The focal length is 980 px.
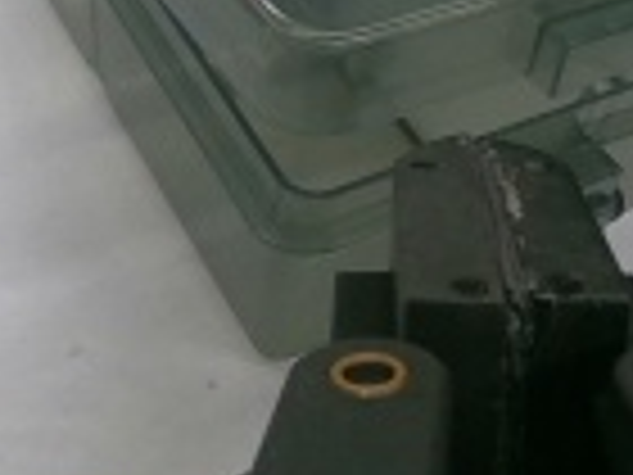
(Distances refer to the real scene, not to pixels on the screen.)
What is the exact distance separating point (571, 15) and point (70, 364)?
0.09 m

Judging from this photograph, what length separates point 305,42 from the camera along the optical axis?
0.10 meters

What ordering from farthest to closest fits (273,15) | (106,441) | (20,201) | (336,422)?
(20,201), (106,441), (273,15), (336,422)

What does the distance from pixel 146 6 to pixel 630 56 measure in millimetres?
65

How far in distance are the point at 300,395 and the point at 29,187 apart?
10.3 centimetres

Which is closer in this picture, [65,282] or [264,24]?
[264,24]

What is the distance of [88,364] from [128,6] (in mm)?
52

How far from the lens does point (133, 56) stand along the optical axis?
0.486 ft

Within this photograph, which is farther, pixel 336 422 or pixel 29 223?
pixel 29 223

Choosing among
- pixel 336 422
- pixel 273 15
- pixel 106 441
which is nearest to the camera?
pixel 336 422

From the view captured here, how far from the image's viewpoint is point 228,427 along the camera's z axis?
141mm

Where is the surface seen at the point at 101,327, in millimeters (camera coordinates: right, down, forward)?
(-32, 13, 148)

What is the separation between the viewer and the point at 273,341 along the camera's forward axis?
14.3 centimetres

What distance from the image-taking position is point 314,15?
0.10 m

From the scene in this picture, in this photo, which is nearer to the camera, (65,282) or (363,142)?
(363,142)

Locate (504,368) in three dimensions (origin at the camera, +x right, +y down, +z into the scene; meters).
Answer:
(0.015, 0.011, 0.079)

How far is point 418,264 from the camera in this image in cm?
8.4

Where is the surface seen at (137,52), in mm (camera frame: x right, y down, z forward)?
(-26, -27, 145)

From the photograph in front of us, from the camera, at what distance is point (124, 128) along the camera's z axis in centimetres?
17.2

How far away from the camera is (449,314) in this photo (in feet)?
0.26

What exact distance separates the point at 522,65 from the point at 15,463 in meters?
0.09

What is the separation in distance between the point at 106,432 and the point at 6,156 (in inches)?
2.11

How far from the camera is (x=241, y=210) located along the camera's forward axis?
0.12 m
